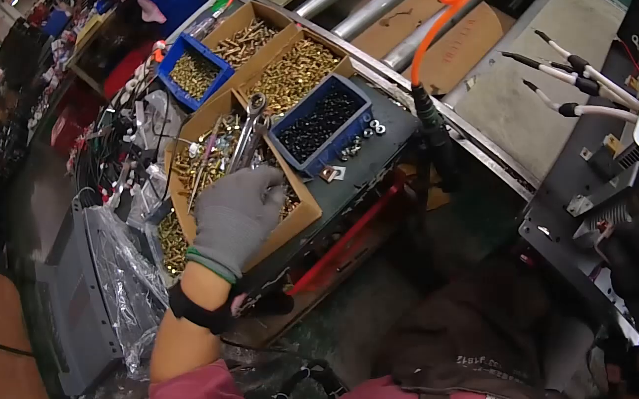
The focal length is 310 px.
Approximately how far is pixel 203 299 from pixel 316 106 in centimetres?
32.8

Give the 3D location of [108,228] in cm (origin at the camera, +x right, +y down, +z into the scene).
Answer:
(-37.1, 6.1, 44.1)

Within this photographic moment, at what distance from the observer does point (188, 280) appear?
0.885 ft

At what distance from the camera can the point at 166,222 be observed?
49.2 cm

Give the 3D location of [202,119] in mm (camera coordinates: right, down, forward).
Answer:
(-209, -136, 497)

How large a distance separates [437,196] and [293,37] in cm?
74.8

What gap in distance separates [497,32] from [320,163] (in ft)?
1.91

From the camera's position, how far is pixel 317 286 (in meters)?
0.80

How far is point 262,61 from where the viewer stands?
50.5 centimetres

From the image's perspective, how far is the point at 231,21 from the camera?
0.56 metres

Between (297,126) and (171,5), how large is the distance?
28.04 inches

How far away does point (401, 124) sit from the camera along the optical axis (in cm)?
42.6

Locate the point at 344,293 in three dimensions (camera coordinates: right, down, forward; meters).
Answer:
(0.092, 0.369, 1.146)

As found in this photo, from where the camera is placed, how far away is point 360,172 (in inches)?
17.02

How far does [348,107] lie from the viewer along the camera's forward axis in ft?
1.42

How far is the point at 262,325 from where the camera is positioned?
32.71 inches
